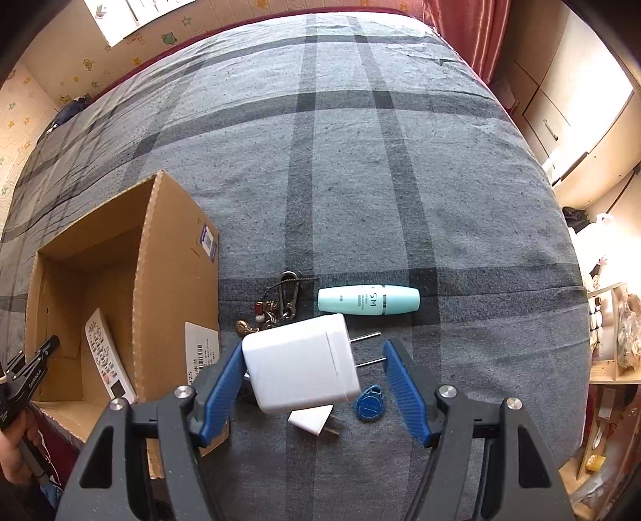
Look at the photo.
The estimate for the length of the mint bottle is 89 mm.
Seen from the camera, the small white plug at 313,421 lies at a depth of 177 mm.
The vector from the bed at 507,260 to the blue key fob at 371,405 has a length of 204 mm.
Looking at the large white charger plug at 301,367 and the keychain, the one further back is the keychain.
